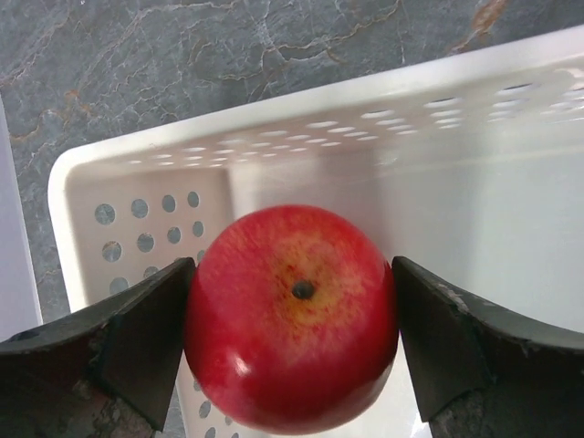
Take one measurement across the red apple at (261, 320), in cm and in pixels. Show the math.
True span ≈ 6.6 cm
Edges: (186, 320), (395, 320)
Span in pixels = 395 − 186 = 209 px
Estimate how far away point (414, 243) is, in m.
0.153
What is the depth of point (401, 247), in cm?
15.6
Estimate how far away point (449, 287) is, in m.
0.106
